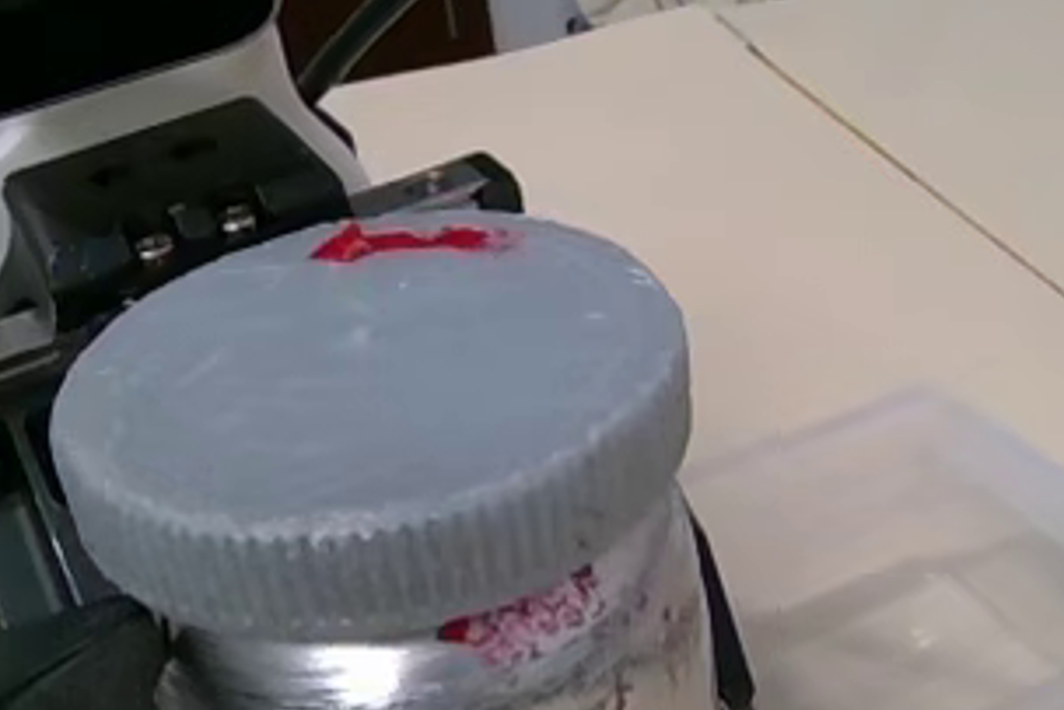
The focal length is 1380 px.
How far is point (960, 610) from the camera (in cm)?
31.8
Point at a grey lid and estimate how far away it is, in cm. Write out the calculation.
Location: (358, 431)
Edges: (60, 469), (689, 390)
Span in pixels = √((689 - 60)² + (469 - 390)²) = 634 px
Real span ≈ 4.5 cm
Distance = focal length × real span / span in pixels = 1380 × 4.5 / 634 = 9.8 cm
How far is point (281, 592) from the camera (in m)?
0.089
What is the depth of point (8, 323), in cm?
15.6
